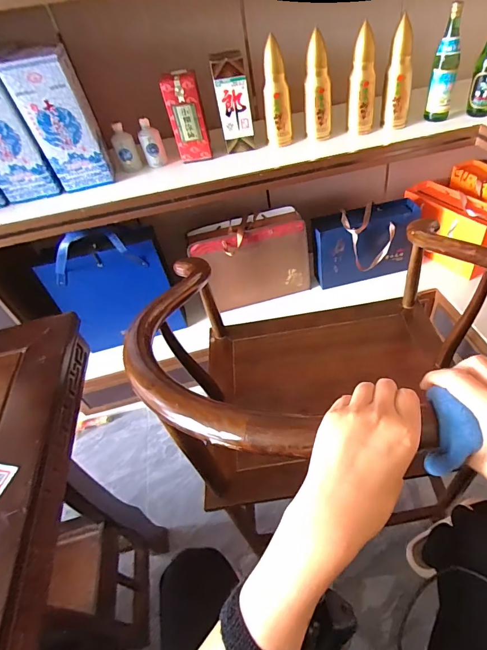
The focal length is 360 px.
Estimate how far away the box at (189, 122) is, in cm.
93.5
